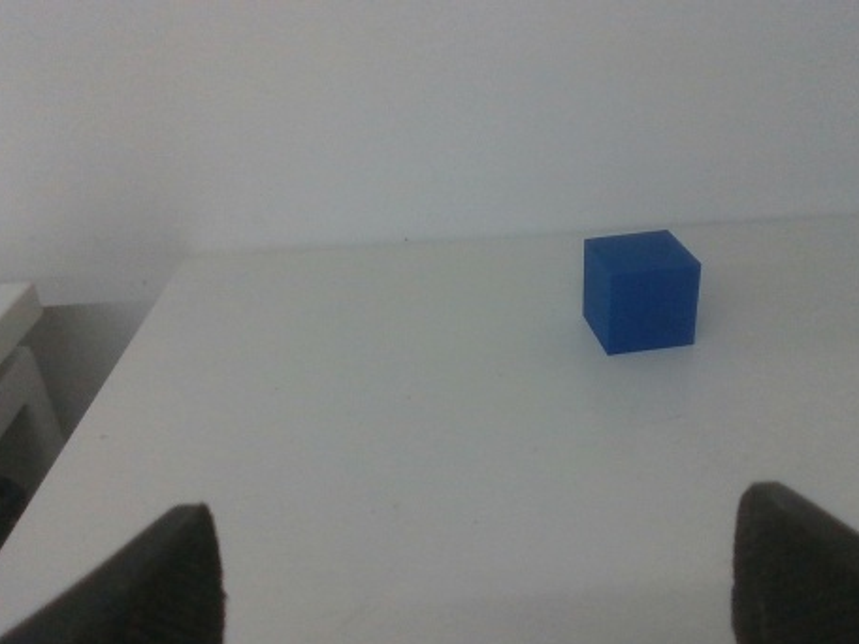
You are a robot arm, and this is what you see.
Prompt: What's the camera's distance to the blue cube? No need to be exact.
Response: Around 46cm

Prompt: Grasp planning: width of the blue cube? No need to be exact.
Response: Around 6cm

